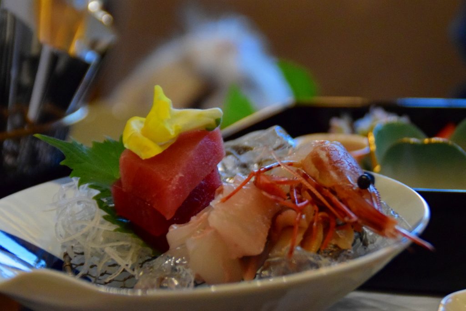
**how far is the shredded white daikon radish at (96, 239) from the red tuna sashimi slice at (154, 217) in real life
[m] Digits only.**
0.031

**Which object, the point at (53, 60) or the shredded white daikon radish, has more distance to the camera?**
point at (53, 60)

**How far is the yellow pickled flower garnish at (165, 125) located from the point at (53, 60), in m? Digits only.**
0.148

**i need the depth for the raw shrimp
[m] Digits only.**
0.273

